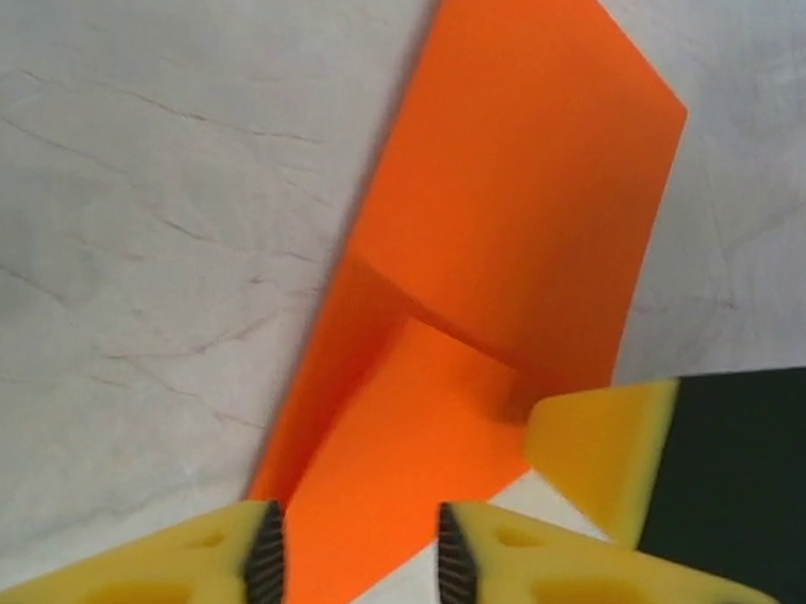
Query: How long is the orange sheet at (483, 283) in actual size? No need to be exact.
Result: 0.17 m
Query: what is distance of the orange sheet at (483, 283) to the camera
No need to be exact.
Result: 0.18 m
